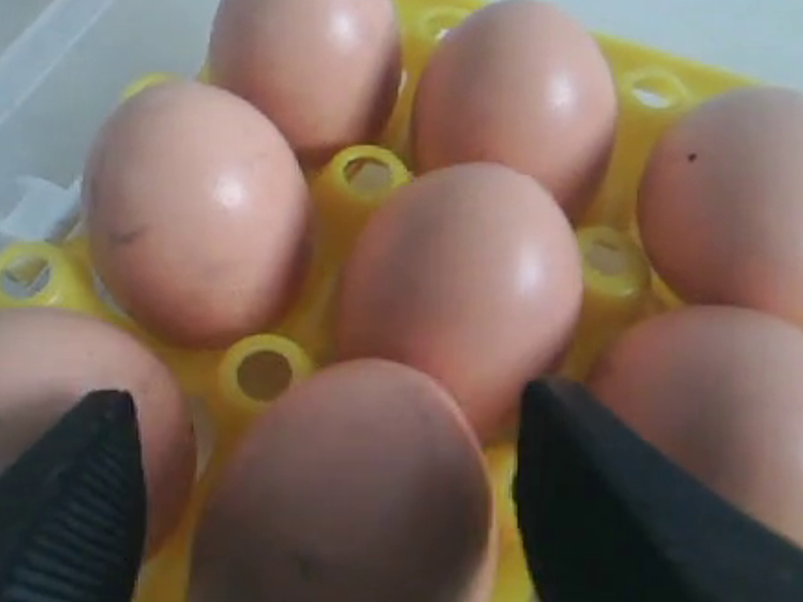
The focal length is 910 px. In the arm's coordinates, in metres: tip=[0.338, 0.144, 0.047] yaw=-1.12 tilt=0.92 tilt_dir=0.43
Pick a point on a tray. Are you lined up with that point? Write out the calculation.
Tray: at (264, 372)
Where the gripper would land if lowered straight down: (327, 454)
Offset right in the image ≈ -0.010 m
Offset up in the image ≈ 0.021 m
Image right, in the arm's axes = (cos(yaw), sin(yaw)) = (cos(-1.12), sin(-1.12)) = (0.436, -0.900)
Image up, in the arm's axes = (-sin(yaw), cos(yaw)) = (0.900, 0.436)
Move = offset right × image right + offset up × image up = -0.010 × (0.436, -0.900) + 0.021 × (0.900, 0.436) = (0.015, 0.018) m
Target = tip + move = (0.338, 0.144) + (0.015, 0.018) = (0.353, 0.162) m
Distance to move = √(0.015² + 0.018²) = 0.023 m
Lined up (within 0.02 m)? 0.023 ≥ 0.02, so no
